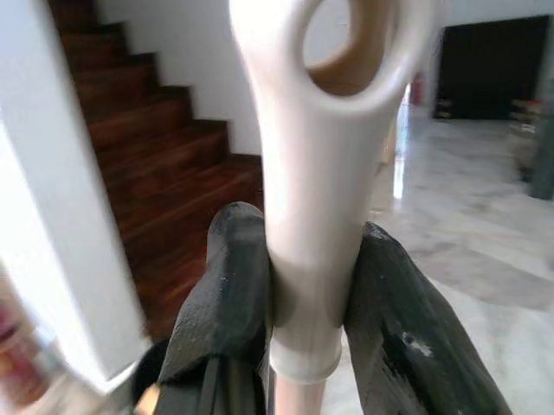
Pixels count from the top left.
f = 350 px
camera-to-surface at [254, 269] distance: 2.8 in
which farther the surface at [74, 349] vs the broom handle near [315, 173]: the surface at [74, 349]
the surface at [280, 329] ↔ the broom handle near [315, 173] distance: 1.8 in
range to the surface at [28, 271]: 33.9 in
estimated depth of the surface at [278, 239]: 2.8 in
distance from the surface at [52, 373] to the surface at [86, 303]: 17.4 in
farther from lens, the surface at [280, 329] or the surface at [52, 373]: the surface at [52, 373]
